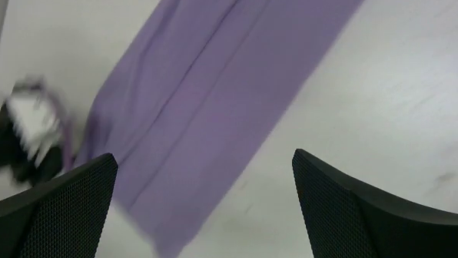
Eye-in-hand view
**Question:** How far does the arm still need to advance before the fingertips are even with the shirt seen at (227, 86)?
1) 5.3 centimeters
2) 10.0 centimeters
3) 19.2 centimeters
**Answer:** 3) 19.2 centimeters

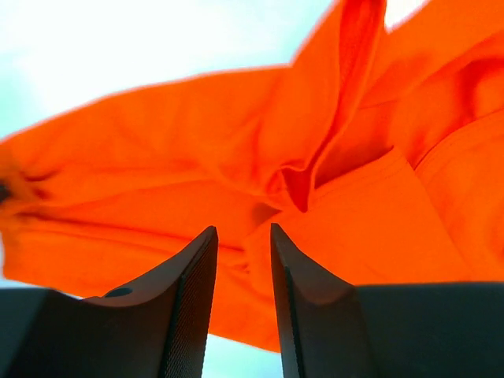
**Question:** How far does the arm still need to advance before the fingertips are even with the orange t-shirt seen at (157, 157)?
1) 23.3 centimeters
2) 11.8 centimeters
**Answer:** 2) 11.8 centimeters

